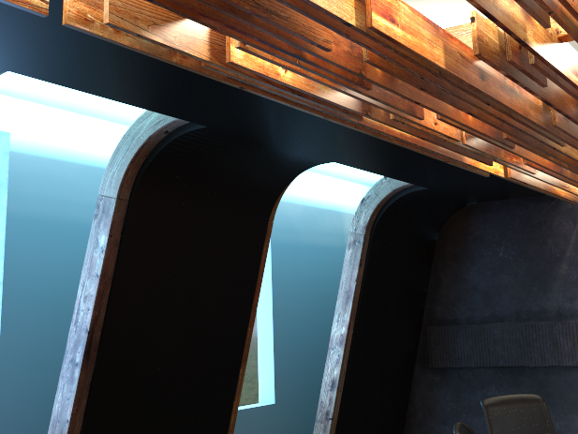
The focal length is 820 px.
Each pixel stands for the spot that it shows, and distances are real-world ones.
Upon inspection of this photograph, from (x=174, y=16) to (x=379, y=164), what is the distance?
11.5ft

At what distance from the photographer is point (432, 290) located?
371 inches

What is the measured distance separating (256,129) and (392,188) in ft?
9.74

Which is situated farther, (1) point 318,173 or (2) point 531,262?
(1) point 318,173

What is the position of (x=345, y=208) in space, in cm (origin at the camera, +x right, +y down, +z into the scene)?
(70, -11, 1023)

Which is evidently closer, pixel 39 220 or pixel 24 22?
pixel 24 22

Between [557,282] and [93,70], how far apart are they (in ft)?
20.2

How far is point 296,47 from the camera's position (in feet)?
10.9

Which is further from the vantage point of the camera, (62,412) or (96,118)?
(96,118)

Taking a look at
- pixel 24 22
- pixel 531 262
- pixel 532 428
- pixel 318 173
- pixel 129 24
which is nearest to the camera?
pixel 129 24

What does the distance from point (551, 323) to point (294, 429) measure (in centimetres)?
289

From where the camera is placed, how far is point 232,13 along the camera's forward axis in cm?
295

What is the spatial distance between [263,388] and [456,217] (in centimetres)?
284

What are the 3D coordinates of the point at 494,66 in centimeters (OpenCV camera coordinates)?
(94, -68, 366)

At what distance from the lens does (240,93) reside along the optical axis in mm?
4426

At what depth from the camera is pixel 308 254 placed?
943 cm

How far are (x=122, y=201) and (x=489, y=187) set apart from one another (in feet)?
13.2

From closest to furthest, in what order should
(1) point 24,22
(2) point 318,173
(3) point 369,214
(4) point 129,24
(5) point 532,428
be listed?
(4) point 129,24 < (1) point 24,22 < (5) point 532,428 < (3) point 369,214 < (2) point 318,173

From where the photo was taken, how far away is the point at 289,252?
911cm

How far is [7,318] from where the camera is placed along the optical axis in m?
6.05

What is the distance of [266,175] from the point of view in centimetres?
634

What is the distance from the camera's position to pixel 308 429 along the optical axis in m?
9.08

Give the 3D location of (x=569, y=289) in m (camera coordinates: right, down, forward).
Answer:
(2.92, 0.75, 8.56)
